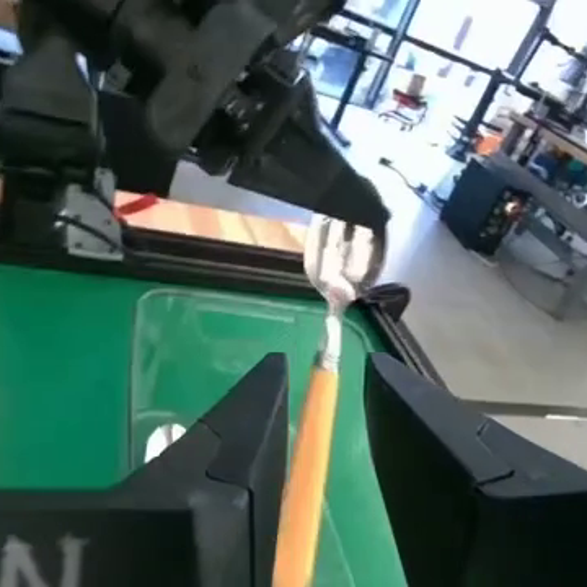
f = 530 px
Query: side-to-side offset of the shiny metal-bowled spoon at (x=343, y=245) from fingertips
Result: right by 1.6 centimeters
Query: how far is the shiny metal-bowled spoon at (x=343, y=245) in front of gripper along the direction its pointing
Result: ~15.5 centimeters
